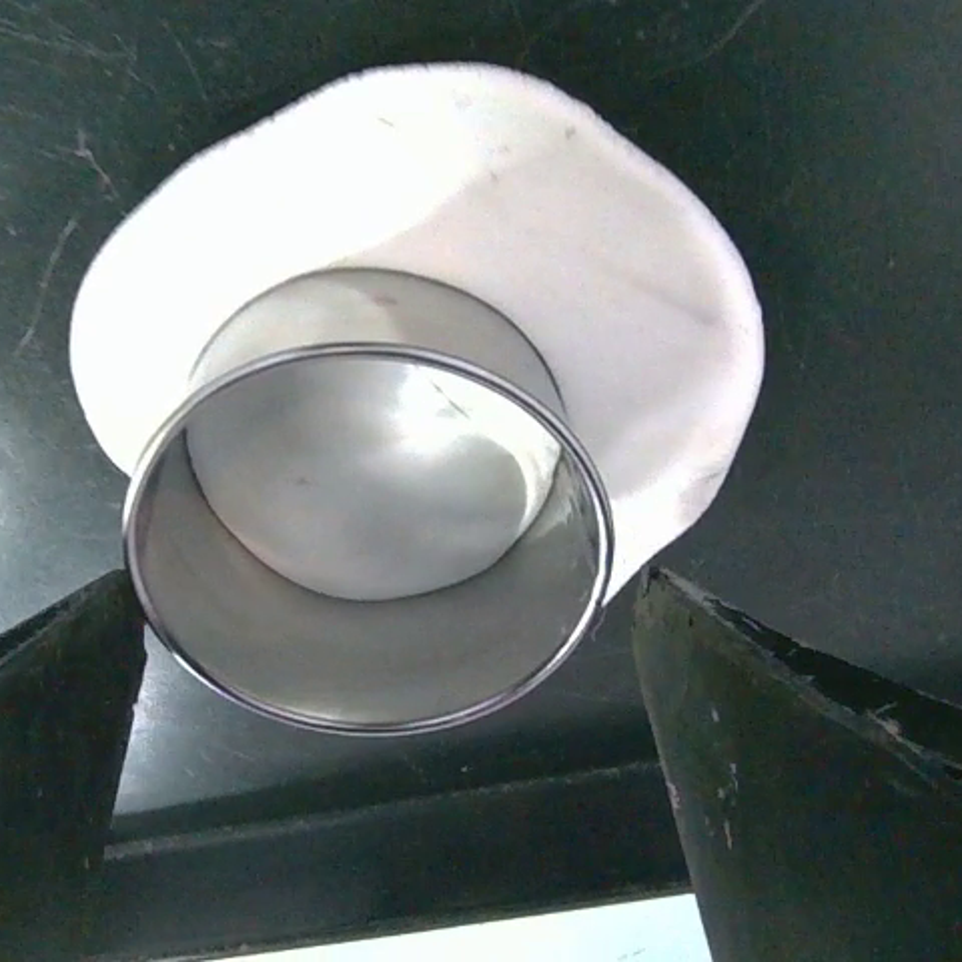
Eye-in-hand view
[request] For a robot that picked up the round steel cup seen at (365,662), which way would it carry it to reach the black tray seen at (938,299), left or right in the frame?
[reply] Right.
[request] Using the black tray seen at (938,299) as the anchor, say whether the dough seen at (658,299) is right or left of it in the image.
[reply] Left.
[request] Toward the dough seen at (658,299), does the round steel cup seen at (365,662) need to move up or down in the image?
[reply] Up.
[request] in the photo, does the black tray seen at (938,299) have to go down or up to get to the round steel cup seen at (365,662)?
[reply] Down.
